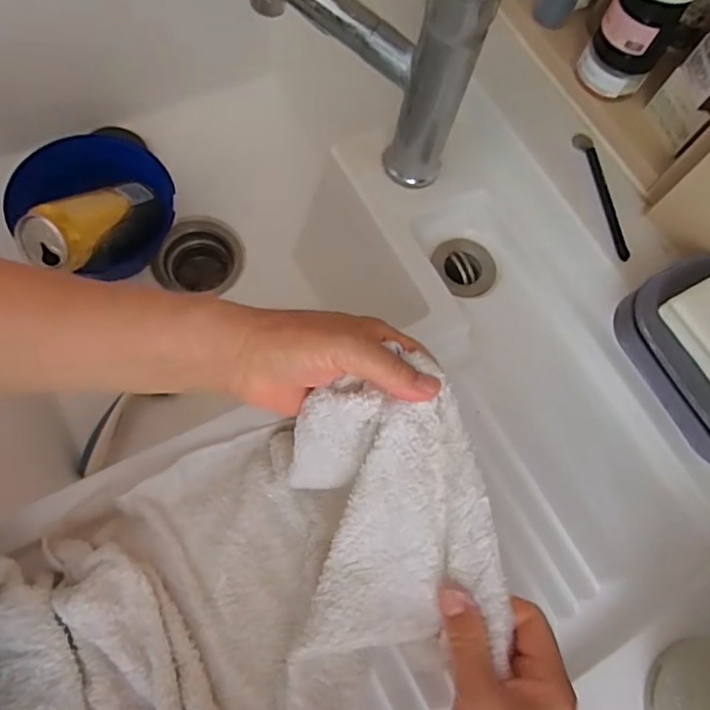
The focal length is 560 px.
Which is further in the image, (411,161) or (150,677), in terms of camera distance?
(411,161)

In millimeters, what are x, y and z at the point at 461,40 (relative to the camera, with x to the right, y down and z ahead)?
(70, -207, 372)

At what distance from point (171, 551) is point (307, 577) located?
92mm

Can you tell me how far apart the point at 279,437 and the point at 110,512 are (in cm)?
12.4

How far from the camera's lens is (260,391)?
1.074 feet

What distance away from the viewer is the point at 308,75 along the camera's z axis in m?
0.724

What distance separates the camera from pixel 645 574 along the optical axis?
443 millimetres

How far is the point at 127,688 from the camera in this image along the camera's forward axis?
34.2 cm

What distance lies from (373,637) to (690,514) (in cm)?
27.6

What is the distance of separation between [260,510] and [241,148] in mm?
538

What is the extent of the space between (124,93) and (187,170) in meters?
0.115

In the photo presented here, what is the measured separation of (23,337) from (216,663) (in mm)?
227

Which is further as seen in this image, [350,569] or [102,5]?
[102,5]

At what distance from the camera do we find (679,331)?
401 mm

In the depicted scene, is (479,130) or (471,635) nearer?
(471,635)

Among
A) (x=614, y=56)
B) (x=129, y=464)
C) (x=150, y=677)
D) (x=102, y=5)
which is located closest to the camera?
(x=150, y=677)

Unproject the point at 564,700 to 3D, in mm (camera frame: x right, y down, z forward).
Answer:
(108, 178, 291)

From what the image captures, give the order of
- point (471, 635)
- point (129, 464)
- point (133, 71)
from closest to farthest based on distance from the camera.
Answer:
point (471, 635)
point (129, 464)
point (133, 71)

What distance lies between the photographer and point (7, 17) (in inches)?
23.27

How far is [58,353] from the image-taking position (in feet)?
0.947

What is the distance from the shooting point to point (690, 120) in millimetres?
442

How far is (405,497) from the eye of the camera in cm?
32.2

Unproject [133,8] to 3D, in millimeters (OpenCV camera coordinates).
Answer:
(-246, -385, 627)
